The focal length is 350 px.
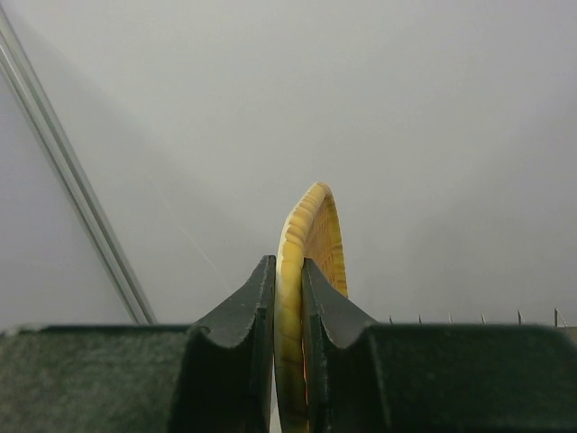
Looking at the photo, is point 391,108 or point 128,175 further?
point 128,175

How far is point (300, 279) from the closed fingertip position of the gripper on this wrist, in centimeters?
2.5

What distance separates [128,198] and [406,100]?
0.46 meters

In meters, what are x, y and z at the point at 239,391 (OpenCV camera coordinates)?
(-0.008, 0.027, 0.055)

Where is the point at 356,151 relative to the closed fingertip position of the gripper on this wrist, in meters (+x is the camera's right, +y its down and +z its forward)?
(0.080, -0.104, 0.280)

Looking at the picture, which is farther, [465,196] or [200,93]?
[200,93]

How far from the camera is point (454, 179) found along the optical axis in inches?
15.89

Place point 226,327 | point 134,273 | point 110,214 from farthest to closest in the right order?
1. point 134,273
2. point 110,214
3. point 226,327

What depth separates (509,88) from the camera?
1.155ft

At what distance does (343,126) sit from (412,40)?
0.12m

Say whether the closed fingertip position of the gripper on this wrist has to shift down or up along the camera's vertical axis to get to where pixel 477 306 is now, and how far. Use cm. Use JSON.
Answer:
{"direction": "down", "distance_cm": 9.3}

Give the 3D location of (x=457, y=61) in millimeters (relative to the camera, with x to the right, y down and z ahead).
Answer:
(170, -162, 358)

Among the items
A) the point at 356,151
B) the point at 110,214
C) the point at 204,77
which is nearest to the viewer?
the point at 356,151

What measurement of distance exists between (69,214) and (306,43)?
0.48m

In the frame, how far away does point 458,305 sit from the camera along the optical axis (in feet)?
1.53

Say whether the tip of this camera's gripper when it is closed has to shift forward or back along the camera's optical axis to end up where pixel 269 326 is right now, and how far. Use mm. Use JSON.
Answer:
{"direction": "back", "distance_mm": 54}

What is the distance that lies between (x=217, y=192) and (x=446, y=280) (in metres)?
0.34

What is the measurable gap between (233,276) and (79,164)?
326 mm

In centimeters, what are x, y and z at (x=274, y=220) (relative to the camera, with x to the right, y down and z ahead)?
(-2.5, 0.0, 51.0)

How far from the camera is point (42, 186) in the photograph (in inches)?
22.30

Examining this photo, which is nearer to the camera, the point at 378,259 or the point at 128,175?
the point at 378,259

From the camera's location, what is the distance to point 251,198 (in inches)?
19.99

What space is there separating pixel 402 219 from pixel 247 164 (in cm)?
21.9

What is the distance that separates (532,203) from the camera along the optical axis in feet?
1.27

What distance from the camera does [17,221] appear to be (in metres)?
0.53

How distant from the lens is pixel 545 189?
37.7cm

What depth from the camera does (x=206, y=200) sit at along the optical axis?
0.54 m
